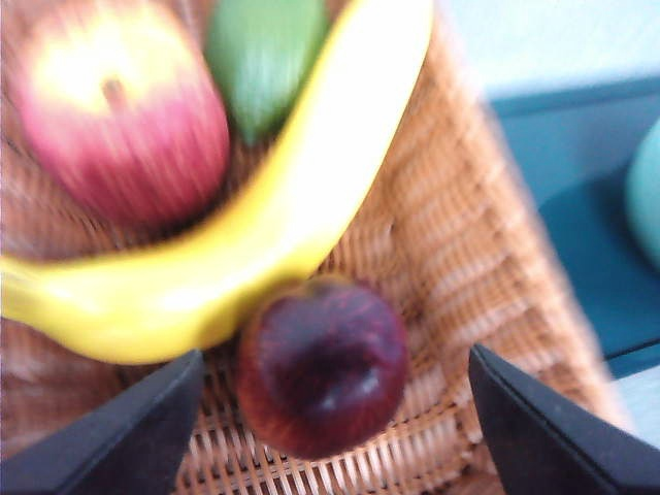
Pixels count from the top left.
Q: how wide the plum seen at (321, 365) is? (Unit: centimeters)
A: About 5.7 centimeters.
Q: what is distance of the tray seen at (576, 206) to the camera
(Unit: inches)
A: The tray seen at (576, 206) sits about 10.3 inches away.
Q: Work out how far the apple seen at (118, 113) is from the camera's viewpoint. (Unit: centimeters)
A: Approximately 16.0 centimeters.
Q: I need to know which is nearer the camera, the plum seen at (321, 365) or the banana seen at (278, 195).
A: It's the plum.
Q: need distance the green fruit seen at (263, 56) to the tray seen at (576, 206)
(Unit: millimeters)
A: That's roughly 186 millimeters.
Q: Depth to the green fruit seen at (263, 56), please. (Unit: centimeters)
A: It's 19.9 centimeters away.
